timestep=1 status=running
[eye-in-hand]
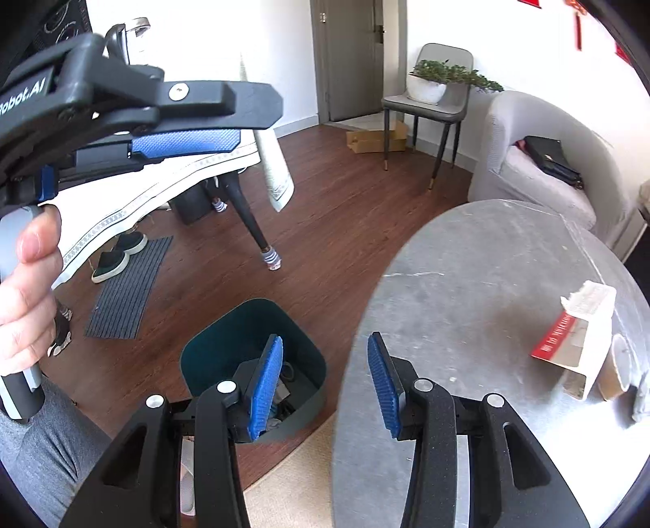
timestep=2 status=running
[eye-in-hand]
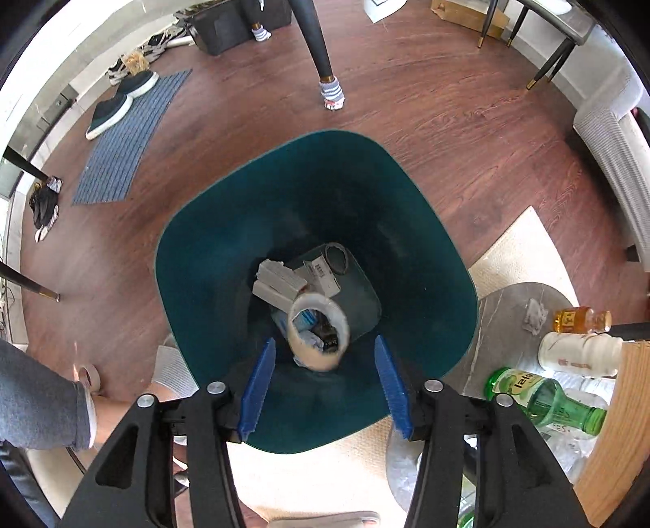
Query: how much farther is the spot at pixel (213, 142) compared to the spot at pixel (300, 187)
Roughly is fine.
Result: 26 cm
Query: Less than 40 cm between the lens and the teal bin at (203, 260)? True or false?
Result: True
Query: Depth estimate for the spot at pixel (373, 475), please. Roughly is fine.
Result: 39 cm
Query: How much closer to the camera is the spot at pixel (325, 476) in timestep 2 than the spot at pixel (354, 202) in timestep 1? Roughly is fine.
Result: 74 cm
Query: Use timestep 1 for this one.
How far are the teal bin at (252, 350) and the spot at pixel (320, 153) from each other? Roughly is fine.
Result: 142 cm
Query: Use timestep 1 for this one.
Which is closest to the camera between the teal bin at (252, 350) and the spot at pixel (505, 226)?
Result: The spot at pixel (505, 226)
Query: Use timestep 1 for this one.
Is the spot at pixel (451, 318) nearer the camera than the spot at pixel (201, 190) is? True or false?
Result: True
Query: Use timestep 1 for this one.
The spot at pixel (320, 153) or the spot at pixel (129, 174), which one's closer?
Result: The spot at pixel (129, 174)
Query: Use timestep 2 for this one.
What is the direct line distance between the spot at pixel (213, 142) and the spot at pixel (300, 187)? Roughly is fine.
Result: 43 cm
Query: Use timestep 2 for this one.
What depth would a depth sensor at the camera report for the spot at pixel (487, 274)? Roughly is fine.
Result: 44 cm
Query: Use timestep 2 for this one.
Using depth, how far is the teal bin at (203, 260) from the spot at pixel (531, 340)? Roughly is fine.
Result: 49 cm
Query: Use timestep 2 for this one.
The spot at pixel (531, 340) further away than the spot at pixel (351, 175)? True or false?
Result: True
